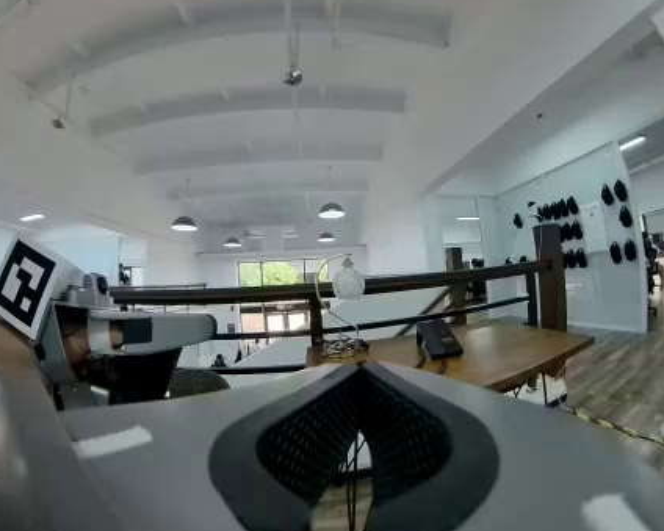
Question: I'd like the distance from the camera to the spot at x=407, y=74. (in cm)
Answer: The depth is 282.8 centimetres.

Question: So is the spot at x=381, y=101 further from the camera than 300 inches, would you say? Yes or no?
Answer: No

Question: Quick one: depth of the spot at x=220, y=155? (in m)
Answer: Its depth is about 4.612 metres.

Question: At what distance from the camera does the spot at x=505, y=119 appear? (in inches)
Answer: That's 58.6 inches.

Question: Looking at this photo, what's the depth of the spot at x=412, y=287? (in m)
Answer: Depth: 1.253 metres.

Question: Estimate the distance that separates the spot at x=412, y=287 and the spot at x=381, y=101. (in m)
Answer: 3.656 metres

